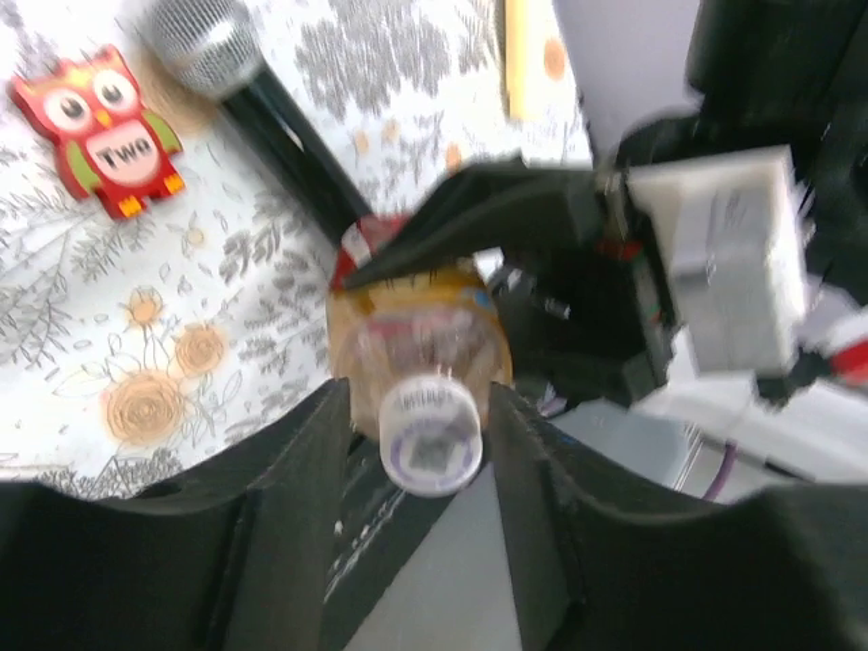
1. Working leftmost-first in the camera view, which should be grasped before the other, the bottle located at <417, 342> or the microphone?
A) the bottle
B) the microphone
B)
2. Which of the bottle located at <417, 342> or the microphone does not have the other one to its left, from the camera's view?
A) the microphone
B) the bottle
A)
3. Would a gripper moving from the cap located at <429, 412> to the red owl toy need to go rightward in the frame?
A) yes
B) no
B)
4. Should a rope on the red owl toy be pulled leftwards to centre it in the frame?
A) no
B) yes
A)
